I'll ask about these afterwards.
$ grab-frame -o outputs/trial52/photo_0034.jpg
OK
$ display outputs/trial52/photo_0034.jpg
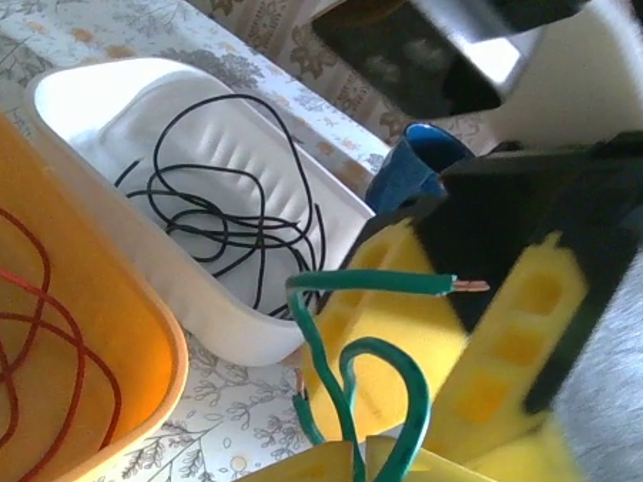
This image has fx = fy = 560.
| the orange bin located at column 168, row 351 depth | 0.268 metres |
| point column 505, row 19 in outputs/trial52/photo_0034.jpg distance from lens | 0.114 metres |
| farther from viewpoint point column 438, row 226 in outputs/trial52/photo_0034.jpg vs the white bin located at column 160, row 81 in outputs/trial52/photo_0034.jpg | the white bin located at column 160, row 81 in outputs/trial52/photo_0034.jpg |
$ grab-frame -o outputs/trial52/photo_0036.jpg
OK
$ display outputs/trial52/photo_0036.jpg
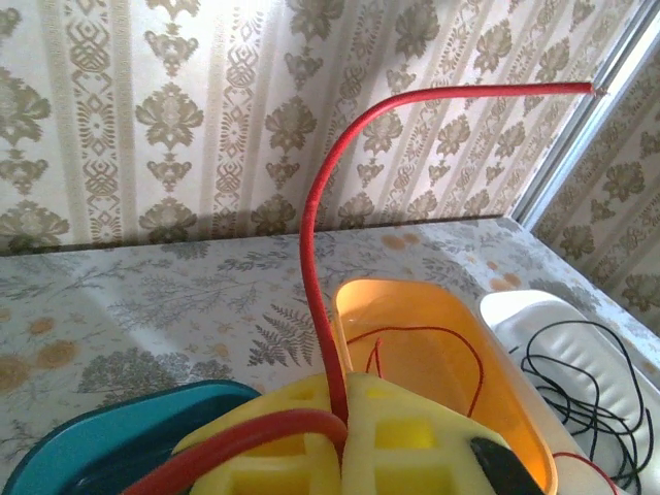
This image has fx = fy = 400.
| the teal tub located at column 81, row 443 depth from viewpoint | 0.262 metres |
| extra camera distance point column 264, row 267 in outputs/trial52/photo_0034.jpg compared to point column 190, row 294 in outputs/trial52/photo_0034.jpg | 0.095 metres |
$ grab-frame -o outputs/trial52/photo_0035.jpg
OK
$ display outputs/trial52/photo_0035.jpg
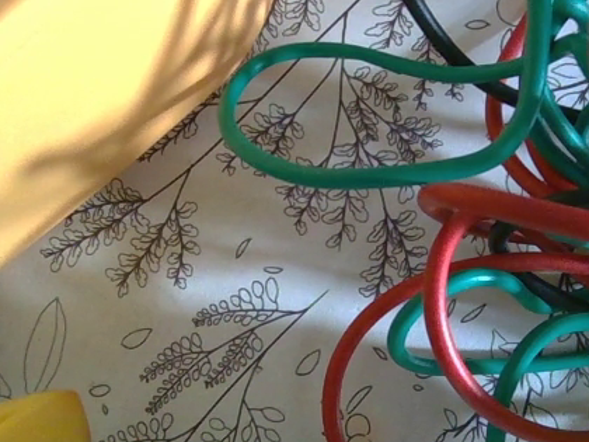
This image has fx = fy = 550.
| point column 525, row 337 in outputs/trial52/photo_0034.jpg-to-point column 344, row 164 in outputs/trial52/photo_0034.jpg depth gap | 0.482 metres |
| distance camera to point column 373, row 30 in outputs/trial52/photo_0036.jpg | 0.466 metres |
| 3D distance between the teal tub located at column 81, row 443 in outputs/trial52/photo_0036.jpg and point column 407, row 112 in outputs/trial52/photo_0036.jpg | 0.518 metres |
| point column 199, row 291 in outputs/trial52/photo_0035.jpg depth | 0.117 metres |
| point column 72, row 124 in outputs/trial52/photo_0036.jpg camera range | 0.391 metres |
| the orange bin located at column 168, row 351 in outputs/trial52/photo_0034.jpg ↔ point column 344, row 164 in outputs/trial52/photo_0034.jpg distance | 0.355 metres |
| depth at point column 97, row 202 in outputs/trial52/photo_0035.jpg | 0.124 metres |
